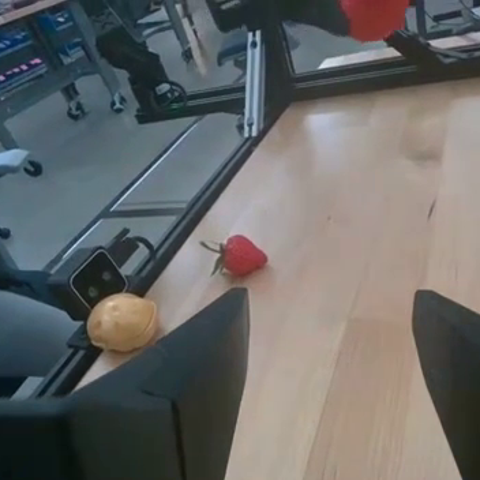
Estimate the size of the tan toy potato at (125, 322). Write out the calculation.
Actual size: about 5.2 cm
Edge pixels: (87, 322), (157, 322)
Size in the image = 157 - 87 = 70 px
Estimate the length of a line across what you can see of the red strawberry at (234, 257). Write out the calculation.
Actual size: about 3.4 cm
Edge pixels: (231, 236), (238, 276)
Size in the image = sqrt((238 - 231)^2 + (276 - 236)^2) = 41 px
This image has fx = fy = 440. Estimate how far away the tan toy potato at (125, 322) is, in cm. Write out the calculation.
Depth = focal length * actual size / size in the image = 440 * 5.2 / 70 = 32.7 cm
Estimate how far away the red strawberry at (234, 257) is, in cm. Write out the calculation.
Depth = focal length * actual size / size in the image = 440 * 3.4 / 41 = 36.5 cm
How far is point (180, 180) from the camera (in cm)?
290.2
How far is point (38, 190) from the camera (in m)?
3.501
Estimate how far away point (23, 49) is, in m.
3.733
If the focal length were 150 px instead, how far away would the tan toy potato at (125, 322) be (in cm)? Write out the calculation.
Depth = focal length * actual size / size in the image = 150 * 5.2 / 70 = 11.1 cm
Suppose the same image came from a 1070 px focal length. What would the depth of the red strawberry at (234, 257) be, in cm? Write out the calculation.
Depth = focal length * actual size / size in the image = 1070 * 3.4 / 41 = 88.7 cm
